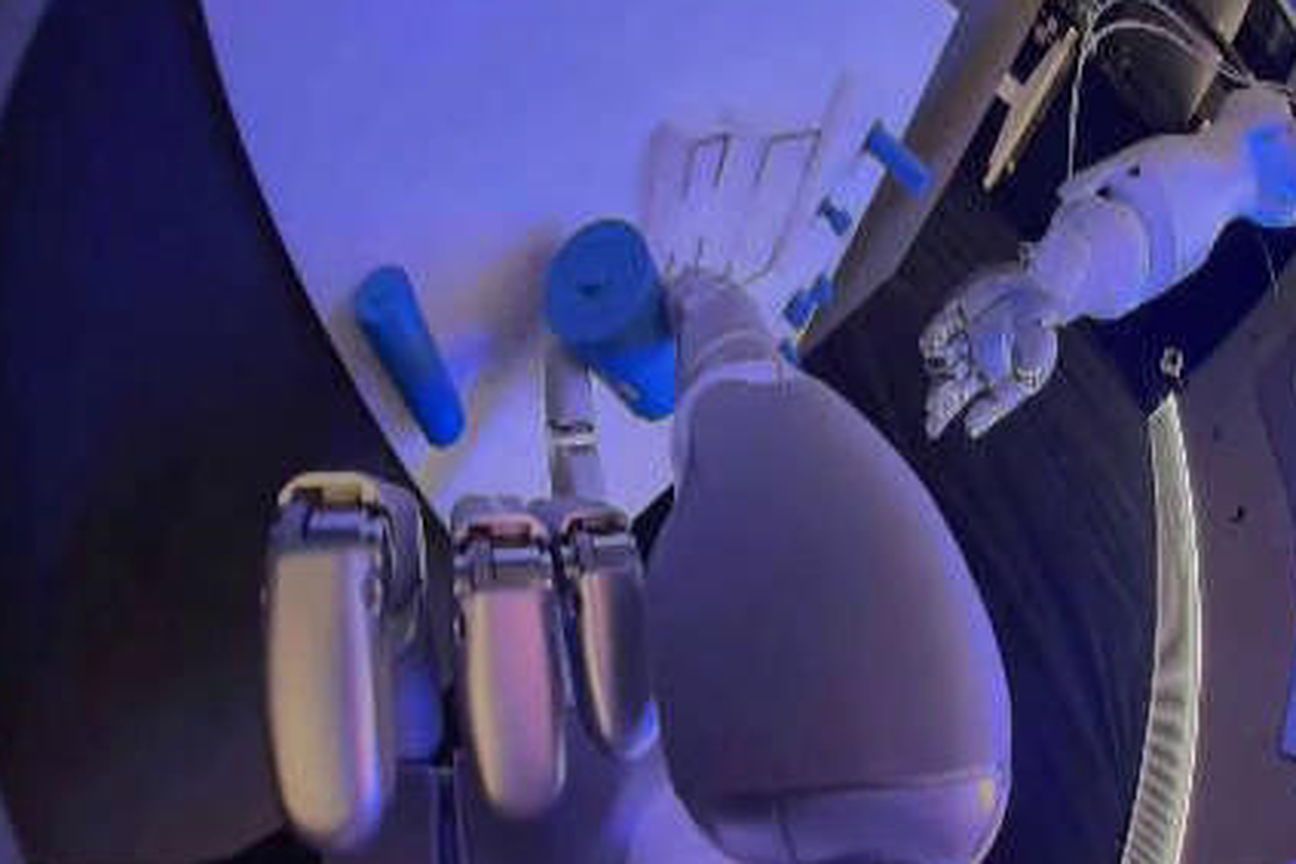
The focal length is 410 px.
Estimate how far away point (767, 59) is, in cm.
12.8
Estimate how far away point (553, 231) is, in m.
0.120
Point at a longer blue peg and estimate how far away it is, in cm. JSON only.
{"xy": [402, 350], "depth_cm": 8.4}
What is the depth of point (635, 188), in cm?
13.2
